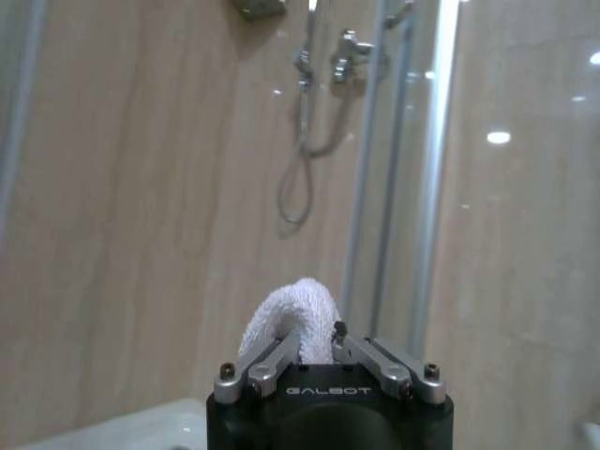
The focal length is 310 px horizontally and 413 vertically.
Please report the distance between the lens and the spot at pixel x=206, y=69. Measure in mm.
About 1188 millimetres.

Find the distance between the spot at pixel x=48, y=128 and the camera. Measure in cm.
About 80.0 centimetres.

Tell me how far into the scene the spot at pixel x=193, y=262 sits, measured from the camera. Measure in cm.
About 118.0 centimetres.

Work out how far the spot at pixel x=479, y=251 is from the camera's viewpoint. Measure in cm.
About 79.8 centimetres.

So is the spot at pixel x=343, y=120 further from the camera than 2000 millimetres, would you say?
No.

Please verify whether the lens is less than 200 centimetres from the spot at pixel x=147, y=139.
Yes.

